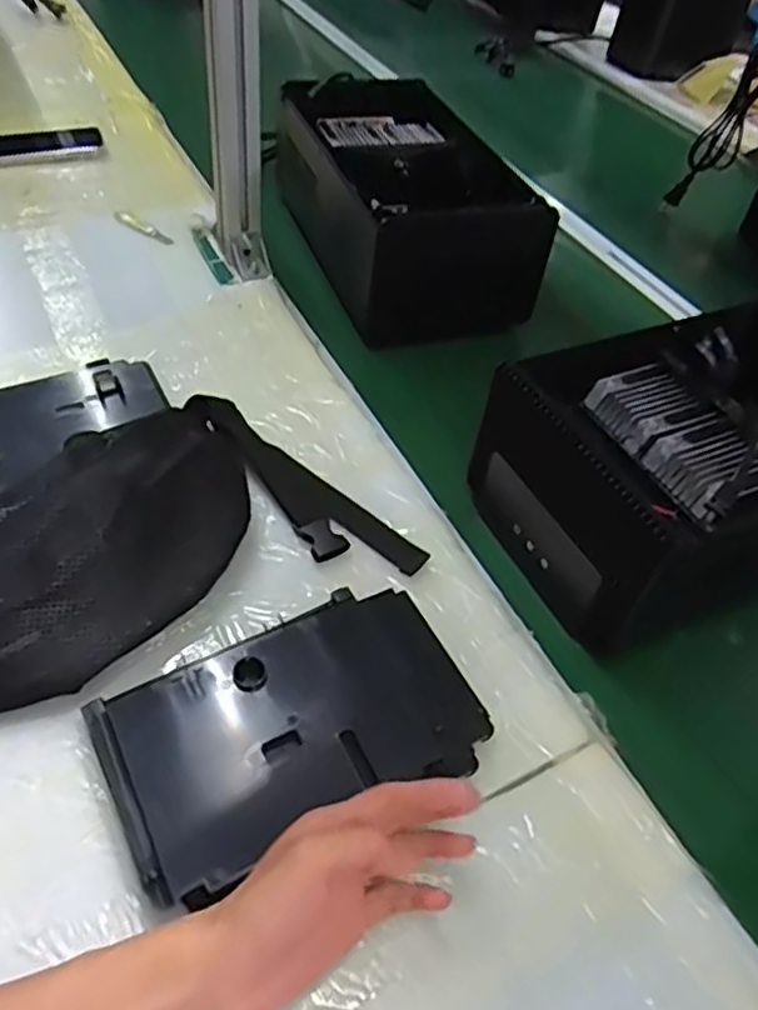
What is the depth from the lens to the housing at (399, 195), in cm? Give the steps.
Opposite edges: (289, 211), (556, 211)
True size across the line of sight: about 29.8 cm
Apparent size = 556 - 289 = 267 px
Focal length: about 750 px
Distance from the camera = focal length * true size / apparent size = 750 * 29.8 / 267 = 83.7 cm
